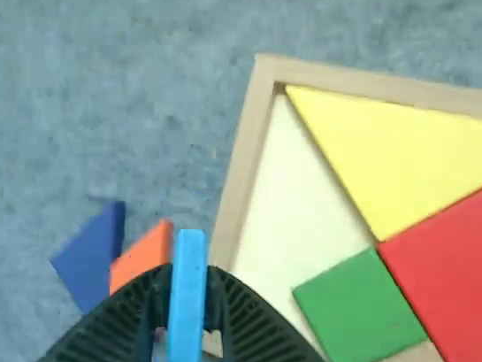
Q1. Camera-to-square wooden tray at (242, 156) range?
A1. 6.6 in

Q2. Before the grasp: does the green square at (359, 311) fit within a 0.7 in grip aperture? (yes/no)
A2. No

